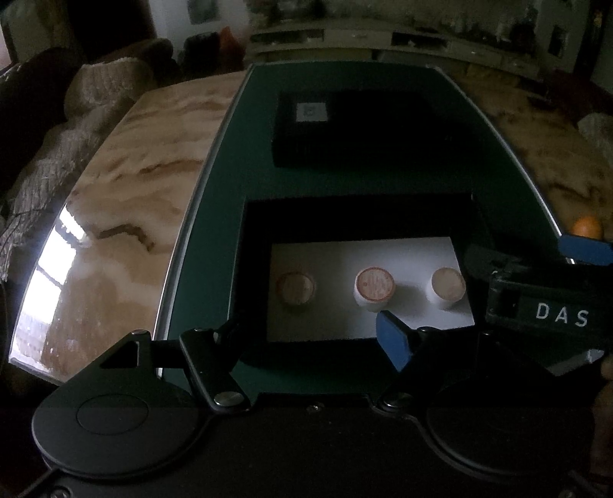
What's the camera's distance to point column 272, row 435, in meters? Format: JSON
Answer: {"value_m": 0.049}
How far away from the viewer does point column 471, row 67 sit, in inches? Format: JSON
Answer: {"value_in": 61.6}
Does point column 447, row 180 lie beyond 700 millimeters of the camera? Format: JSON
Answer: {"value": false}
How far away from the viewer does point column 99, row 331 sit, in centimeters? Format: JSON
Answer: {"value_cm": 28.0}
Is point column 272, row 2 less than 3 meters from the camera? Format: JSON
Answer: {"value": true}
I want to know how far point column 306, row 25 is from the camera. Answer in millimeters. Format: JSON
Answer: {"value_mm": 1462}
